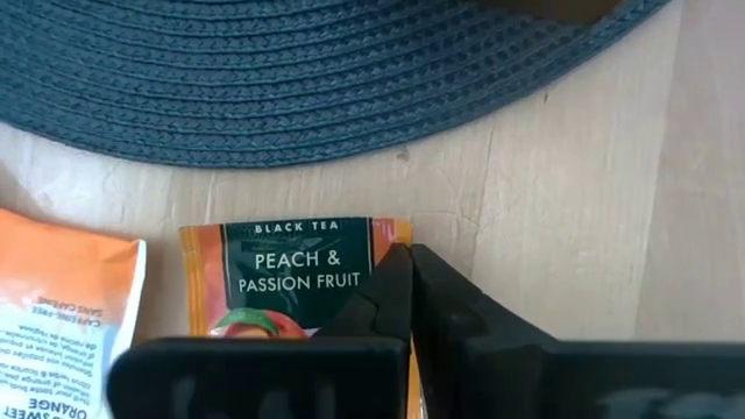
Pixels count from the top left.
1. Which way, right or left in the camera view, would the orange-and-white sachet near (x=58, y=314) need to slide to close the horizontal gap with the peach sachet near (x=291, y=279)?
right
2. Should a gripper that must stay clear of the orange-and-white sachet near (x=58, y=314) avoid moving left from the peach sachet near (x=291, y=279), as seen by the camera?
yes
